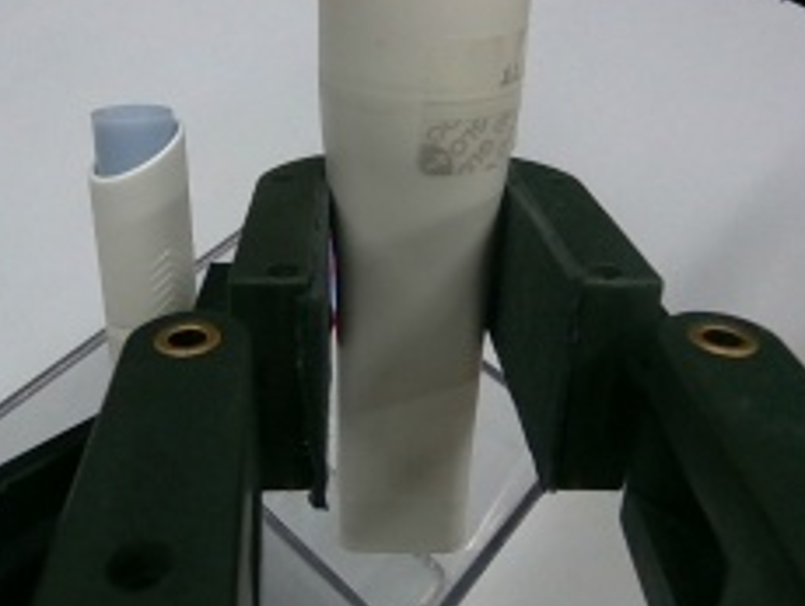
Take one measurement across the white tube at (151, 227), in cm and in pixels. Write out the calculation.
Actual size ≈ 1.2 cm
Edge pixels: (95, 232), (190, 225)
Size in pixels = √((190 − 95)² + (232 − 225)²) = 95 px
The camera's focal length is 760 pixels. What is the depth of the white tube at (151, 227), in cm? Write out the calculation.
Distance from the camera = focal length × actual size / size in pixels = 760 × 1.2 / 95 = 9.6 cm
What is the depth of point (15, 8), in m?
0.316
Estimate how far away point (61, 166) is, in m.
0.266
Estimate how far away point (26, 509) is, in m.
0.070
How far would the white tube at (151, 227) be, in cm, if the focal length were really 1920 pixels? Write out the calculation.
Distance from the camera = focal length × actual size / size in pixels = 1920 × 1.2 / 95 = 24.3 cm
